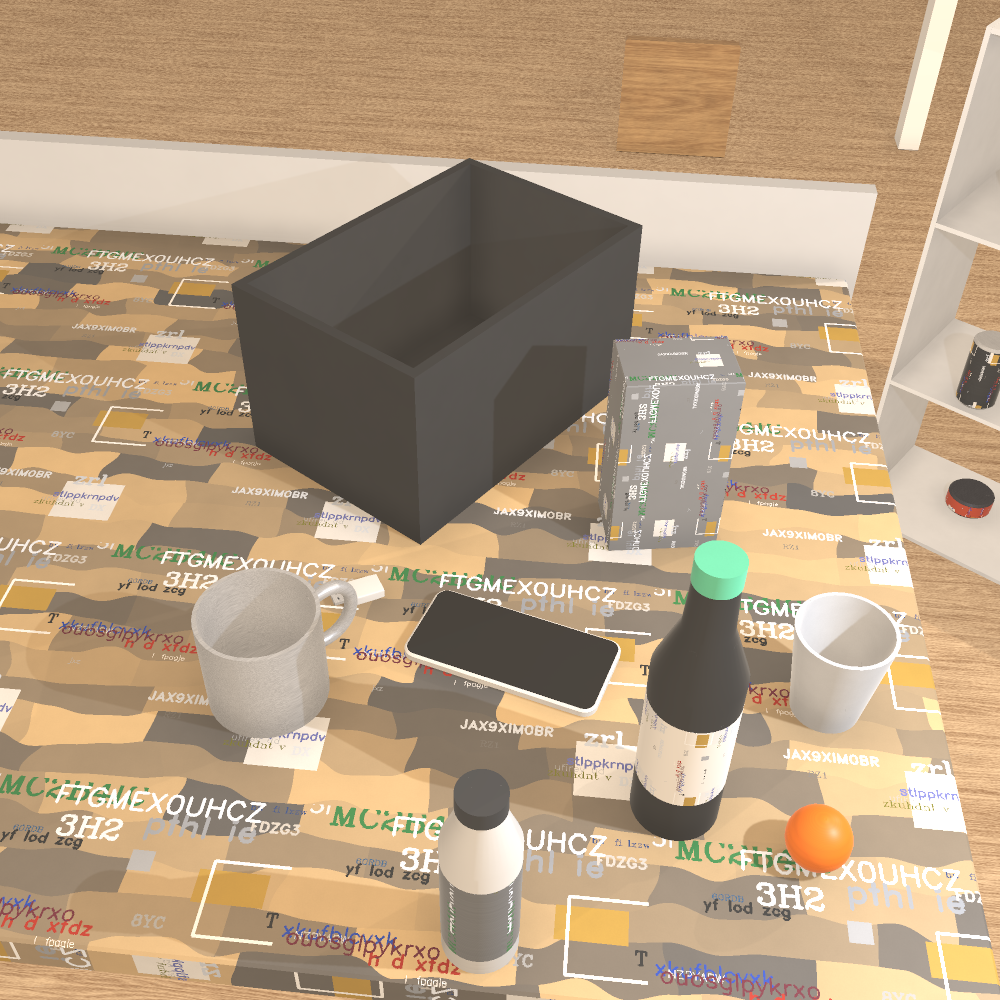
As far as I can tell, the mug @ x=261, y=629 is 89.5 centimetres from the camera.
The range from the camera to the box @ x=668, y=441 is 92.1 centimetres.
Looking through the camera, the plug @ x=364, y=590 is about 94.5 centimetres away.
The distance from the camera to the bottle @ x=480, y=875 is 65.0 centimetres.
distance from the box @ x=668, y=441 to the plug @ x=364, y=590 is roughly 26.4 centimetres
A string stretched from the bottle @ x=480, y=875 to the spot at x=608, y=851 would measure 16.0 centimetres.
Of the spot at x=371, y=324 and the spot at x=820, y=719, the camera is closer to the spot at x=820, y=719.
The depth of the spot at x=481, y=310 is 124.0 centimetres.
